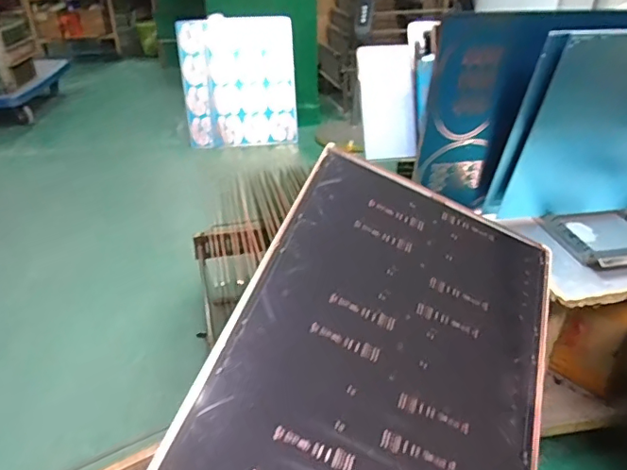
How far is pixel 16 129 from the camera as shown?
99.48 inches

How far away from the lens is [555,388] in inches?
40.61

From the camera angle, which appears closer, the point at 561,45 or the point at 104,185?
the point at 561,45

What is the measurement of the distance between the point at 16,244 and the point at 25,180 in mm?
505

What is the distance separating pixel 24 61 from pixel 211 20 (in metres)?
0.946

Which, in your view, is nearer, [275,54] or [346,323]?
[346,323]

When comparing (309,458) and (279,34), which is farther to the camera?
(279,34)

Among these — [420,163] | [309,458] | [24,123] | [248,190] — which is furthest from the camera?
[24,123]

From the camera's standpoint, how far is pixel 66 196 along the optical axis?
1.960m

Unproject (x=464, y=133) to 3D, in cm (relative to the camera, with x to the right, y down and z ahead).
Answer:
(23.5, -15.8, 80.9)

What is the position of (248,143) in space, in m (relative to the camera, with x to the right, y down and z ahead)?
(-0.293, -0.416, 2.413)

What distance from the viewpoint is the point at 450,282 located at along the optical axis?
44.9 cm

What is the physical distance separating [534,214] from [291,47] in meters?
1.612

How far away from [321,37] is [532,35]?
2214 millimetres

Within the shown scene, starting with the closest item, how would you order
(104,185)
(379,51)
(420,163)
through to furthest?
(420,163) < (379,51) < (104,185)

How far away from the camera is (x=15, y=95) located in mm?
2472

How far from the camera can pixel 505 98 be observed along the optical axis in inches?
30.28

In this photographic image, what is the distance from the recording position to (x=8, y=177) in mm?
2132

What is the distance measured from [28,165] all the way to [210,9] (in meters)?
0.997

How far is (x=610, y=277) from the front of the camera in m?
0.772

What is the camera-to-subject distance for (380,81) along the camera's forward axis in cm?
108.7

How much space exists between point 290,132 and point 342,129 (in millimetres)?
236

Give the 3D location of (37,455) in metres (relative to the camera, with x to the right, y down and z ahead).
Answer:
(-0.532, 0.426, 1.040)
